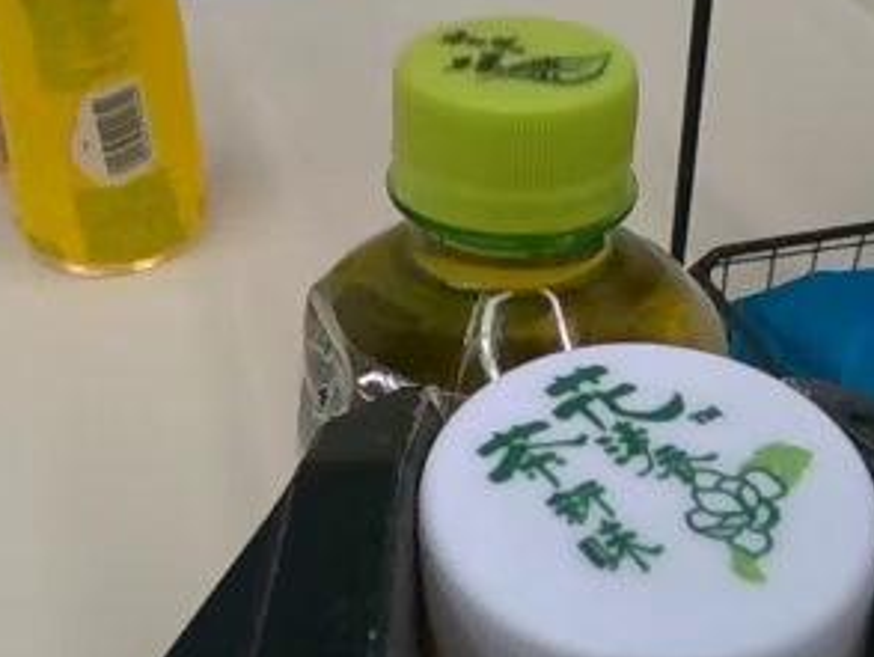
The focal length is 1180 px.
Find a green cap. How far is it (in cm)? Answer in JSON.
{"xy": [512, 144], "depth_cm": 13.0}
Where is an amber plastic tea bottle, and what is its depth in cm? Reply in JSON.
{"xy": [658, 542], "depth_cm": 7.3}
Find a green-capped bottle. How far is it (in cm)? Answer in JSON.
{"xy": [503, 269], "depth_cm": 14.1}
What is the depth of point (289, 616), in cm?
6.6
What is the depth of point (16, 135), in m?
0.34
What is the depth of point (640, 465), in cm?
7.9
